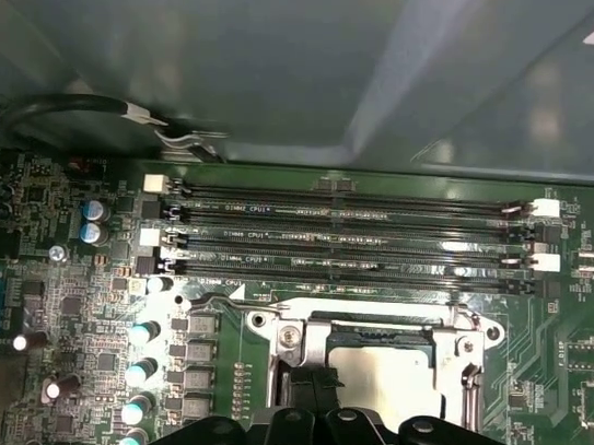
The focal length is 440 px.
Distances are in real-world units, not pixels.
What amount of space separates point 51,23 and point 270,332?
12.5cm

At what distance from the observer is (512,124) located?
0.410 feet

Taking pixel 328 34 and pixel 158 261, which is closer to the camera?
pixel 328 34

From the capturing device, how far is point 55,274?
0.171 metres

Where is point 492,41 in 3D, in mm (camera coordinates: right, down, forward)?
(37, -34, 82)

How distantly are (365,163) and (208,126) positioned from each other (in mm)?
64

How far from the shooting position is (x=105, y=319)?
0.170 m

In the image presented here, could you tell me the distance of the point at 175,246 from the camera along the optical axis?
16.3 cm

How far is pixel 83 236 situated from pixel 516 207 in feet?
0.559

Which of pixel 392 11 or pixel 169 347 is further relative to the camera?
pixel 169 347

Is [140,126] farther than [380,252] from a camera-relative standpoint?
No

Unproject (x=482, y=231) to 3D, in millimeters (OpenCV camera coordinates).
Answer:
(75, 4, 178)

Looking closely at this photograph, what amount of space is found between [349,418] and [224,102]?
9.6 cm

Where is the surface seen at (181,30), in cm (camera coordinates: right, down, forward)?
(-2.4, -4.1, 9.0)

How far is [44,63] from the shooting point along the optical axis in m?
0.104

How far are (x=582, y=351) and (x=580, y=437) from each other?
0.034m

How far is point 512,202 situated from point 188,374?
14.4cm

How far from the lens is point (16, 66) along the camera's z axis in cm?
10.4

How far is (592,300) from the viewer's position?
180 millimetres

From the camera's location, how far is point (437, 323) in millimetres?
173

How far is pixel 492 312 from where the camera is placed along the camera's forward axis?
0.177 m

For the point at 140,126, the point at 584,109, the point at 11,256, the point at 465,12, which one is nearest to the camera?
the point at 465,12

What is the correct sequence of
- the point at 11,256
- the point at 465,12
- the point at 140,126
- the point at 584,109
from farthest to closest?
1. the point at 11,256
2. the point at 140,126
3. the point at 584,109
4. the point at 465,12
